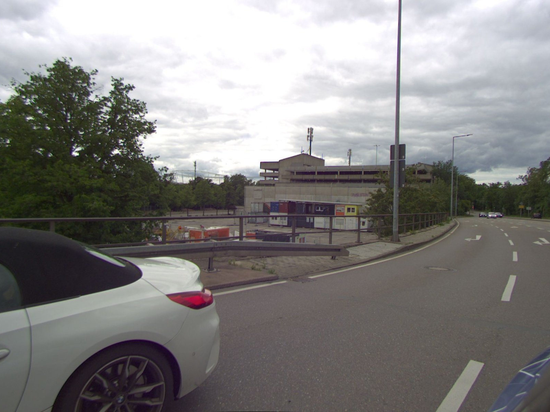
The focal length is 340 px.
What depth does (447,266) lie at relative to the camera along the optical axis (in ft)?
29.7

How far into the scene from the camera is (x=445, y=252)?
1229 centimetres

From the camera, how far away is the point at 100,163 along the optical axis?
17939 mm

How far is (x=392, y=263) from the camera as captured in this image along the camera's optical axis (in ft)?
30.9

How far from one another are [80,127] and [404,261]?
53.7ft

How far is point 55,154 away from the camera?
15088 millimetres

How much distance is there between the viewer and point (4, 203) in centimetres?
1467

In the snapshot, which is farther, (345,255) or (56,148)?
(56,148)

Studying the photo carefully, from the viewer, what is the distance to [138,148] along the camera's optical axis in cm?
1736

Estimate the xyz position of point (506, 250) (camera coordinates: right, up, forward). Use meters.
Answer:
(8.65, -1.59, 13.30)

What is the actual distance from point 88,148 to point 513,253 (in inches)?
743

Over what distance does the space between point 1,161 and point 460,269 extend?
18.5m

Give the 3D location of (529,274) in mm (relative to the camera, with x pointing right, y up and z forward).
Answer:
(5782, -1505, 8118)

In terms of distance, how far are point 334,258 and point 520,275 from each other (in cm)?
420

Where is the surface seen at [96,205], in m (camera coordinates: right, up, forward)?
(-7.01, 0.01, 13.05)

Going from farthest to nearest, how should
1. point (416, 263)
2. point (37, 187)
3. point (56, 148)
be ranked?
point (56, 148)
point (37, 187)
point (416, 263)

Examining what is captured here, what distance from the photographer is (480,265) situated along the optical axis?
9.51m

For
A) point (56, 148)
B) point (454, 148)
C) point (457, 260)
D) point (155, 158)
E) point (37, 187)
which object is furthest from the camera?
point (454, 148)

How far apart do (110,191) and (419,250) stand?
13.7m

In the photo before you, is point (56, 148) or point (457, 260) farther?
point (56, 148)

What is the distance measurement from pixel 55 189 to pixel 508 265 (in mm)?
17127

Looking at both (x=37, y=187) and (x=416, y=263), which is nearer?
(x=416, y=263)

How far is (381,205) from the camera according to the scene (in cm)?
3212
